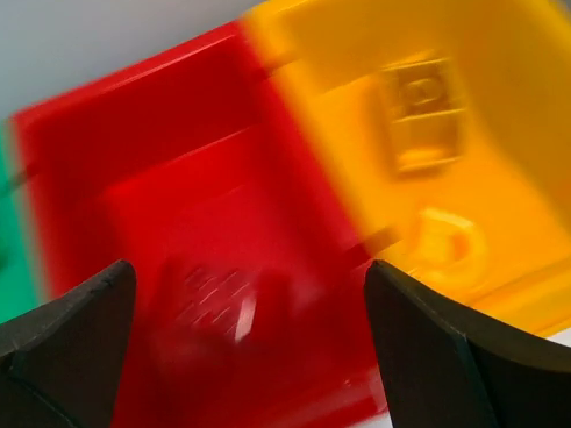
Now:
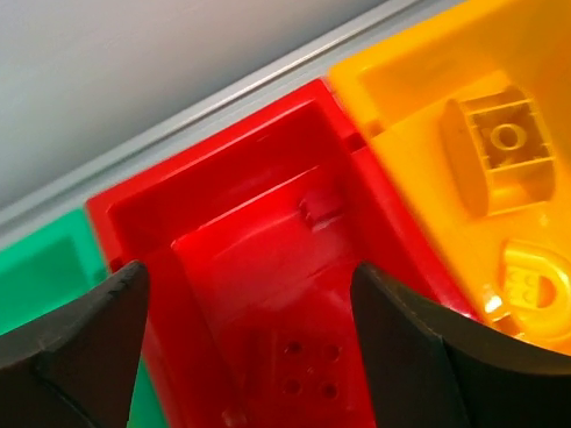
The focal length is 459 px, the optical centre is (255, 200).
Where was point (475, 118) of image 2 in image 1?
[392, 75]
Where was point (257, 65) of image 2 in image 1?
hidden
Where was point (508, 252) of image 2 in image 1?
[423, 213]
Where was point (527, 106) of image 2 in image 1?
[441, 66]
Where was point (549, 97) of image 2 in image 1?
[470, 68]
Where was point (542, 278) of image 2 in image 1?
[452, 237]
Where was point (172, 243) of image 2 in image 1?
[103, 189]
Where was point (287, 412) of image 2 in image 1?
[187, 345]
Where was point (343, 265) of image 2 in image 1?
[265, 218]
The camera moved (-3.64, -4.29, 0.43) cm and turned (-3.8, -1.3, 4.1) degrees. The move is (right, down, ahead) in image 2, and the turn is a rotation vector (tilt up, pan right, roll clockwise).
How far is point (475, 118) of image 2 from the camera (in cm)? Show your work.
Match in image 1: (392, 75)
Lens distortion: small
Without the rotation = (392, 75) rotated by (3.8, 1.3, -4.1) degrees = (396, 30)
Shift in y = 30 - 118 = -88 px
Pixels from centre = 30 - 200 = -170 px
Depth = (focal length * move down - pixels from centre * move ahead) / shift = (459 * (-4.29) - (-170) * 0.43) / (-88) = (-1969.11 - (-73.1)) / (-88) = -1896.01 / (-88) = 21.5 cm
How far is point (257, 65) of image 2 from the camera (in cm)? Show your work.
Match in image 1: hidden, so can't triangulate
Estimated depth ≈ 31.6 cm
